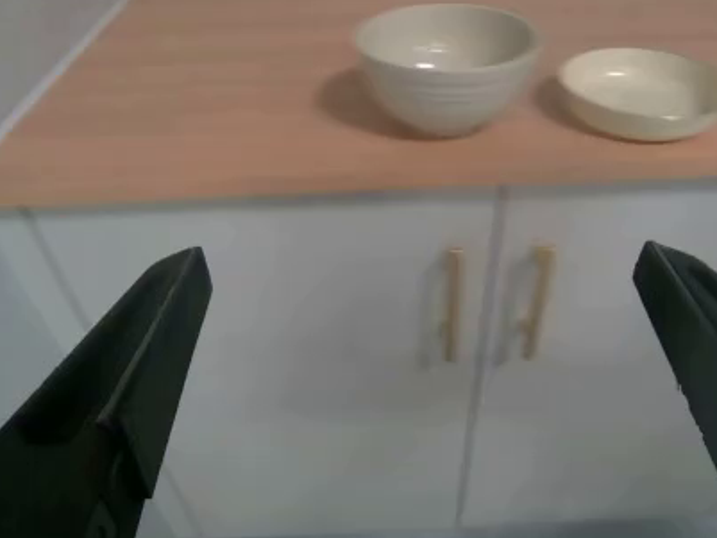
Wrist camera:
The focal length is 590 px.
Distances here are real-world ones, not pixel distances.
**need distance point [208, 490] to point [480, 408]
A rough figure will do. Tell me briefly.**
I'd say 41 centimetres.

**Give me the depth of point [74, 279]. A rough figure will do. Tell me briefly.**
About 53 centimetres from the camera.

**point [308, 192] further from lens than point [208, 490]
(Y/N)**
N

**Which is the more faraway one, point [9, 283] or point [480, 408]? Tell me briefly.**
Point [480, 408] sits farther back.

**At what distance from the camera does point [396, 192] appear? A rough figure will do. Tell me briefly.**
Roughly 47 centimetres from the viewpoint.

**Checking: how far is point [644, 347] from my camera right now? A rough figure will do. Tell me briefly.**
The camera is 62 centimetres from point [644, 347].

